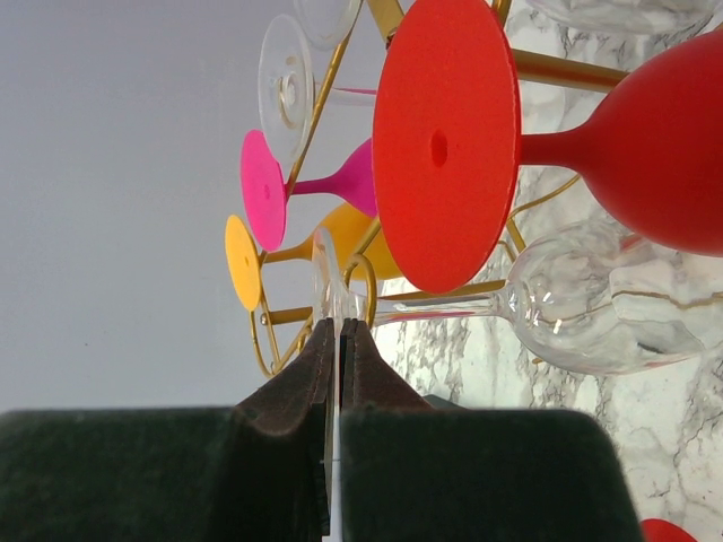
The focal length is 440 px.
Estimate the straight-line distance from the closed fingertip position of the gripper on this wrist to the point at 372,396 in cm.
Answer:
6.6

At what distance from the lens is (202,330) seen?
73.1cm

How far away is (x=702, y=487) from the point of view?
1.255ft

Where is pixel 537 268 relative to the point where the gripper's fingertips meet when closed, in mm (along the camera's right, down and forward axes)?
(74, -22, 25)

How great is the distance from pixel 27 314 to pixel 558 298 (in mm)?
681

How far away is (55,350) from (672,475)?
2.530 ft

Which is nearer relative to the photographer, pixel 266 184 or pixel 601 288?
pixel 601 288

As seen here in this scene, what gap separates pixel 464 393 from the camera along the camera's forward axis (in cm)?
66.1

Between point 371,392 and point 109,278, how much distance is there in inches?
25.38

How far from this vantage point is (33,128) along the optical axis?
0.498 m

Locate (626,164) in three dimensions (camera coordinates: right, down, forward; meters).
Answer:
(0.080, -0.034, 0.134)

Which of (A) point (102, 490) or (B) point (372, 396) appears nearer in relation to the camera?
(A) point (102, 490)

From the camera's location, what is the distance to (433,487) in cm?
3.0

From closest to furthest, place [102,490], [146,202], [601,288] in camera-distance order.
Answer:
[102,490], [601,288], [146,202]

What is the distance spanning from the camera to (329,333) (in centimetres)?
12.9

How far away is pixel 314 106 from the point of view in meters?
0.231

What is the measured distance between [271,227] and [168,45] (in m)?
0.370

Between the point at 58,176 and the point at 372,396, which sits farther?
the point at 58,176

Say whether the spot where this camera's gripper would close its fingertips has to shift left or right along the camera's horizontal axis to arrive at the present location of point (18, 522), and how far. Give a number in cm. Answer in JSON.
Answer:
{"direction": "left", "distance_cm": 1.7}

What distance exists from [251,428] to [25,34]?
0.600m

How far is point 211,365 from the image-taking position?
77.6 centimetres

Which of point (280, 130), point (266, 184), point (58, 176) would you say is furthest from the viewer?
point (58, 176)

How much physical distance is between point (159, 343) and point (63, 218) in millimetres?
243

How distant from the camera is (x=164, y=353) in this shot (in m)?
0.720

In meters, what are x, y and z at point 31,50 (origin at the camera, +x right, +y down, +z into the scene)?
(-0.354, -0.237, 0.464)

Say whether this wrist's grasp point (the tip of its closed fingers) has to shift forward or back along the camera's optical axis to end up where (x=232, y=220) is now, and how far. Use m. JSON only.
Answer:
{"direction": "forward", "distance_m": 0.211}

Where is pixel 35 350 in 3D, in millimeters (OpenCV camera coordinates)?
(-468, 109, 621)
